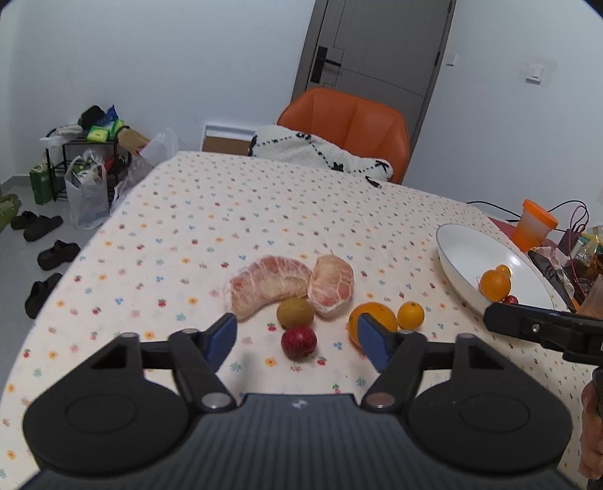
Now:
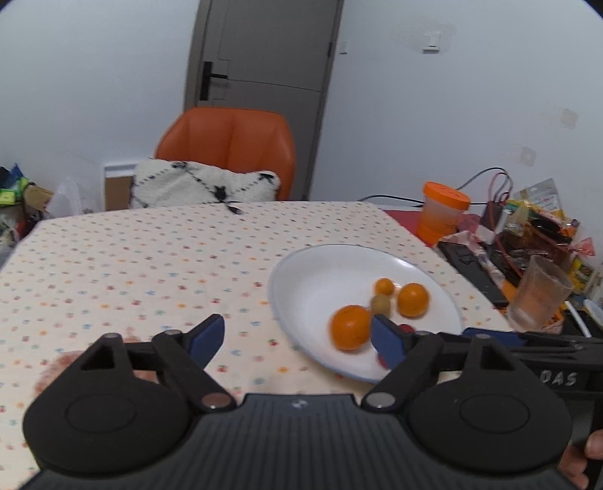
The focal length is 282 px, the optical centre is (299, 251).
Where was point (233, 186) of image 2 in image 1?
[351, 166]
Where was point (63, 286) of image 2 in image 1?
[230, 206]
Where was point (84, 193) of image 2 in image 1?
[182, 146]
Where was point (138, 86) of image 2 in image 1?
[252, 56]
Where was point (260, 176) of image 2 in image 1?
[376, 163]
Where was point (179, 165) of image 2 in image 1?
[303, 136]
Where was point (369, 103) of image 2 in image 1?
[471, 118]
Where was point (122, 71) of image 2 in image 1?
[238, 39]
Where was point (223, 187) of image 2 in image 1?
[341, 165]
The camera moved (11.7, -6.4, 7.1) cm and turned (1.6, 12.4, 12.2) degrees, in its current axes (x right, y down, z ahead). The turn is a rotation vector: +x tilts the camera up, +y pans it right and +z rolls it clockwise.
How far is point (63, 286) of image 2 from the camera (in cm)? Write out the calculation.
In image 1: (230, 206)
Lens distortion: too large to triangulate
Estimated depth ≈ 24.8 cm
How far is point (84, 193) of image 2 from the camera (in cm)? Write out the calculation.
In image 1: (182, 146)
Lens distortion: too large to triangulate
Estimated depth ≈ 121.1 cm
